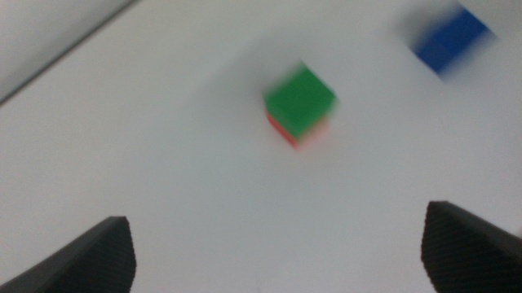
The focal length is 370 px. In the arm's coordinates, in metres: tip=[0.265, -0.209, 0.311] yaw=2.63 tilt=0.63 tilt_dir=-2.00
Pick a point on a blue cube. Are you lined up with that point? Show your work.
Blue cube: at (451, 40)
Going straight down, the gripper lands at: (288, 237)
Error right in the image ≈ 0.185 m
Error up in the image ≈ 0.196 m
Image right, in the arm's axes = (cos(yaw), sin(yaw)) = (cos(2.63), sin(2.63)) = (-0.872, 0.490)
Image up, in the arm's axes = (-sin(yaw), cos(yaw)) = (-0.490, -0.872)
Move = error right × image right + error up × image up = 0.185 × (-0.872, 0.490) + 0.196 × (-0.490, -0.872) = (-0.257, -0.080) m
Target = tip + move = (0.265, -0.209) + (-0.257, -0.080) = (0.008, -0.289) m
Distance to move = √((-0.257)² + (-0.080)²) = 0.269 m
Lined up (within 0.02 m)? 0.269 ≥ 0.02, so no
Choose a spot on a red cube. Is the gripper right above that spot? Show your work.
Red cube: at (292, 133)
Going straight down, the gripper lands at: (288, 237)
Error right in the image ≈ 0.011 m
Error up in the image ≈ 0.103 m
Image right, in the arm's axes = (cos(yaw), sin(yaw)) = (cos(2.63), sin(2.63)) = (-0.872, 0.490)
Image up, in the arm's axes = (-sin(yaw), cos(yaw)) = (-0.490, -0.872)
Move = error right × image right + error up × image up = 0.011 × (-0.872, 0.490) + 0.103 × (-0.490, -0.872) = (-0.060, -0.084) m
Target = tip + move = (0.265, -0.209) + (-0.060, -0.084) = (0.205, -0.293) m
Distance to move = √((-0.060)² + (-0.084)²) = 0.103 m
Lined up (within 0.02 m)? 0.103 ≥ 0.02, so no
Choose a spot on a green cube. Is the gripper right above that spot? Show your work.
Green cube: at (301, 97)
Going straight down, the gripper lands at: (288, 237)
Error right in the image ≈ 0.020 m
Error up in the image ≈ 0.125 m
Image right, in the arm's axes = (cos(yaw), sin(yaw)) = (cos(2.63), sin(2.63)) = (-0.872, 0.490)
Image up, in the arm's axes = (-sin(yaw), cos(yaw)) = (-0.490, -0.872)
Move = error right × image right + error up × image up = 0.020 × (-0.872, 0.490) + 0.125 × (-0.490, -0.872) = (-0.079, -0.099) m
Target = tip + move = (0.265, -0.209) + (-0.079, -0.099) = (0.186, -0.308) m
Distance to move = √((-0.079)² + (-0.099)²) = 0.127 m
Lined up (within 0.02 m)? 0.127 ≥ 0.02, so no
